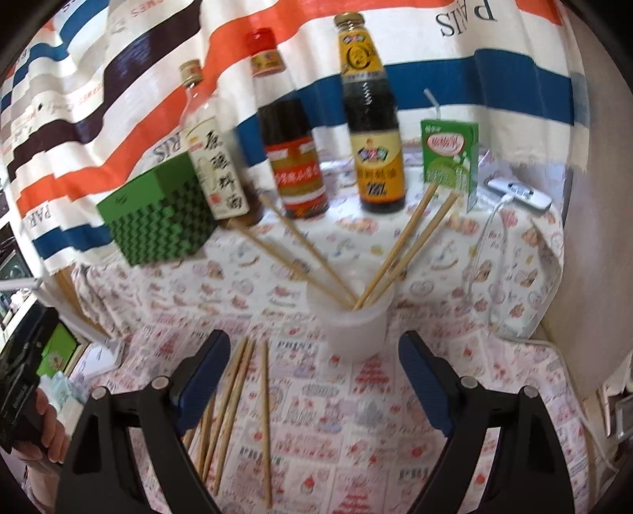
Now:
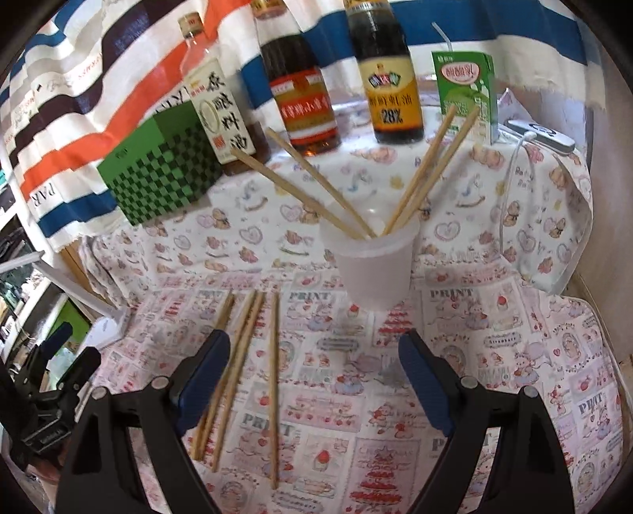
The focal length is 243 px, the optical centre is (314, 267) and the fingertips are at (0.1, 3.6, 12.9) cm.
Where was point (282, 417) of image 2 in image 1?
[273, 450]
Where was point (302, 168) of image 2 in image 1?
[291, 233]
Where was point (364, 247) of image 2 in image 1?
[346, 315]
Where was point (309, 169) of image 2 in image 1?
[297, 236]
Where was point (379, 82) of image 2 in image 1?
[368, 156]
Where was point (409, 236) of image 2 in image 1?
[384, 306]
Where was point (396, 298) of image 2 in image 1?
[372, 351]
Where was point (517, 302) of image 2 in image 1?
[481, 354]
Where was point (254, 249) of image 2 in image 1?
[246, 298]
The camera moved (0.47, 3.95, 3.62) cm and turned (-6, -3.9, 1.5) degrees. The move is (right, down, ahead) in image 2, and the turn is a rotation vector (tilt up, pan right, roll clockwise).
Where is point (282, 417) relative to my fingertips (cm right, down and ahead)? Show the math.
Same point in image 1: (273, 450)
Lens distortion: too large to triangulate
Estimated depth ≈ 19.3 cm
Right of the camera ≈ -3.0 cm
Down from the camera ≈ 14.0 cm
From the fingertips = (right, down, depth) - fingertips = (-3.0, 14.0, 19.3) - (0.1, 3.6, 12.9) = (-3.1, 10.4, 6.4) cm
Between the fingers? no
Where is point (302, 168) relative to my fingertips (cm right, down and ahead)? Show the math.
Same point in image 1: (291, 233)
Lens distortion: too large to triangulate
Estimated depth ≈ 25.3 cm
Right of the camera ≈ -1.4 cm
Down from the camera ≈ -10.9 cm
From the fingertips = (right, down, depth) - fingertips = (-1.4, -10.9, 25.3) - (0.1, 3.6, 12.9) = (-1.5, -14.5, 12.4) cm
Between the fingers? no
